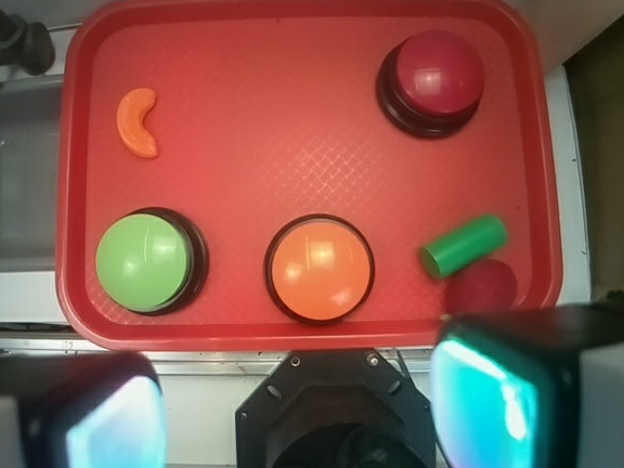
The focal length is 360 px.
How much farther the surface at <295, 134> is than the surface at <509, 296> from the camera: 42 millimetres.
Judging by eye, the surface at <304, 272> is 258 millimetres from the camera.
The surface at <12, 226> sits 288 millimetres from the camera.
The surface at <191, 299> is at a depth of 281 millimetres.
